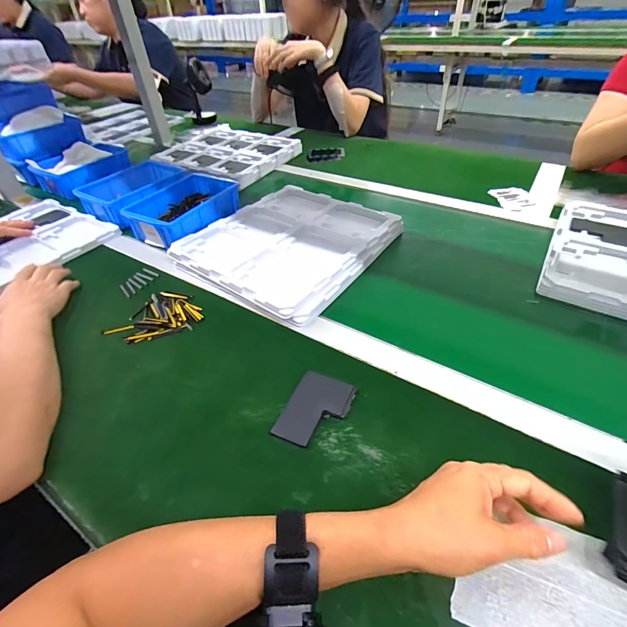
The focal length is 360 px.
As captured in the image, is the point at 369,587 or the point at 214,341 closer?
the point at 369,587

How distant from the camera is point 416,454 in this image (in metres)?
0.353

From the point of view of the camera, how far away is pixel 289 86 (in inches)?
43.73

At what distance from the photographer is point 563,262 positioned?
1.778 ft

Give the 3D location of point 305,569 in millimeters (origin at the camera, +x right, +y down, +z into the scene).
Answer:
(-5, 166, 232)

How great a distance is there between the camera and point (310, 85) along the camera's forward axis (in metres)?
1.071

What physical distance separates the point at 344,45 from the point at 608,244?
2.873 ft

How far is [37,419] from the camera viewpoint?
33.4cm

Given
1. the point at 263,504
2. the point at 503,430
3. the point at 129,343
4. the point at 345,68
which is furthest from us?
the point at 345,68

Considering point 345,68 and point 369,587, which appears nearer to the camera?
point 369,587

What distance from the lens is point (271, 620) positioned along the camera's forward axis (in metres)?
0.232

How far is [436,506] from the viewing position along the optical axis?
246mm

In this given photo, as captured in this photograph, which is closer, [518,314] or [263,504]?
[263,504]

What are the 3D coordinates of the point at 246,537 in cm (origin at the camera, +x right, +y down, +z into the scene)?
(-4.6, 15.4, 24.5)

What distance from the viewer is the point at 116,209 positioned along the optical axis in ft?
2.177

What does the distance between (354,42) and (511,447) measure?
109.9 centimetres

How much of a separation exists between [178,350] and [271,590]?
29.8 centimetres

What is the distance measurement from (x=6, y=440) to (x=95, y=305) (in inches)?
9.45

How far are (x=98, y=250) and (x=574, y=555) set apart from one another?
753 millimetres

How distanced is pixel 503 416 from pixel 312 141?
89.6 cm

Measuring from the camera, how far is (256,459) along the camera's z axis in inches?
14.04

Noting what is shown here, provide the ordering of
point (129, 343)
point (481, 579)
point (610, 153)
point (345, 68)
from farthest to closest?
point (345, 68), point (610, 153), point (129, 343), point (481, 579)

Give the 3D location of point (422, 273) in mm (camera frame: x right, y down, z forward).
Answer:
(174, -63, 569)
